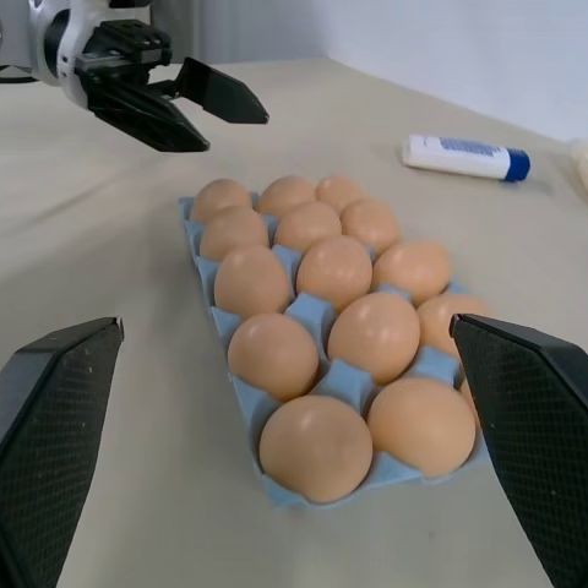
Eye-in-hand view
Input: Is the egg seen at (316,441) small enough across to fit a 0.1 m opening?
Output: Yep
